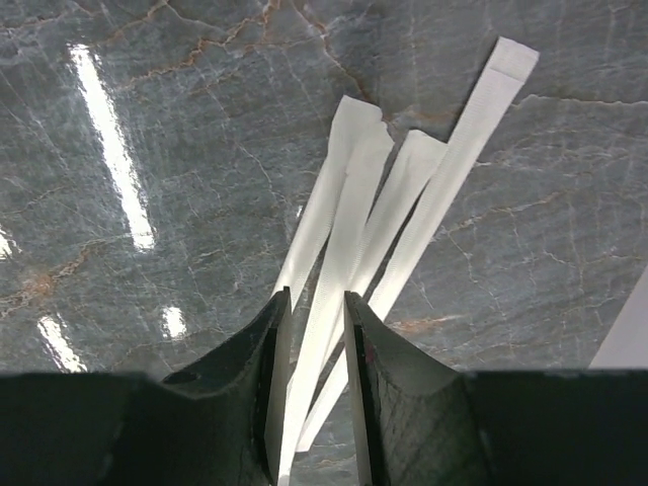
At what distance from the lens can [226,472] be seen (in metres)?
0.062

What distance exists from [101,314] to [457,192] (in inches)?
6.24

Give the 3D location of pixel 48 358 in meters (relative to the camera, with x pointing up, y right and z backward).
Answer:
(-0.055, -0.131, -0.188)

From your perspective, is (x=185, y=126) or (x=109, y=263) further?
(x=109, y=263)

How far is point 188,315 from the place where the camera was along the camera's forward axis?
0.584ft

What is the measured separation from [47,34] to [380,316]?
0.513ft

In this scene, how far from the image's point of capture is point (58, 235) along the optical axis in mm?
150

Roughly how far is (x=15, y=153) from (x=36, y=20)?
0.146 feet

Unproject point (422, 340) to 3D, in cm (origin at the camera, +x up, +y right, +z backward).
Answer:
(-4.9, 5.0, -19.9)

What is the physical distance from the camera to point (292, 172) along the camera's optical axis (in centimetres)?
14.2

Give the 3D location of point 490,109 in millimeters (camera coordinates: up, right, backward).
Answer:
(45, 56, -131)

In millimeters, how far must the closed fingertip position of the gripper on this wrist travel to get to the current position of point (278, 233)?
30

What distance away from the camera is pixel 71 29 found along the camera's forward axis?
11.2 centimetres

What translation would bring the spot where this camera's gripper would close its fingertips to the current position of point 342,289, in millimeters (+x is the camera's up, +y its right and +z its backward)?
(1, 11, -21)

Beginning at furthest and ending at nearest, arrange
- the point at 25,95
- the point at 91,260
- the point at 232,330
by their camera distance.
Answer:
the point at 232,330, the point at 91,260, the point at 25,95

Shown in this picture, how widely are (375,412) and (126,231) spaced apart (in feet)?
0.399

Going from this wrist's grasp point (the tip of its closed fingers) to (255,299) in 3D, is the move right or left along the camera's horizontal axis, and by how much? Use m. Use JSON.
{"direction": "left", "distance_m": 0.028}

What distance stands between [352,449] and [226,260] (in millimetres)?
166

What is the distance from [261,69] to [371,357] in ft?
0.299

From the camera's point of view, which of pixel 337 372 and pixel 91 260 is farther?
pixel 337 372

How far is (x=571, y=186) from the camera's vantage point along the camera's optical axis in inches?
6.05

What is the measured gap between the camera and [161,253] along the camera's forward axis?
158mm

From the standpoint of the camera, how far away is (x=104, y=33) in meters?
0.113

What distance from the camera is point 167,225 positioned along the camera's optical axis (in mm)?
151

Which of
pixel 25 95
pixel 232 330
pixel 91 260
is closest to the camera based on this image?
pixel 25 95

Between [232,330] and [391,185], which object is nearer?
[391,185]

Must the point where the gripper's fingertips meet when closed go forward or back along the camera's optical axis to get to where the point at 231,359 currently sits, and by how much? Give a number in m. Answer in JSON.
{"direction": "back", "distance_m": 0.065}
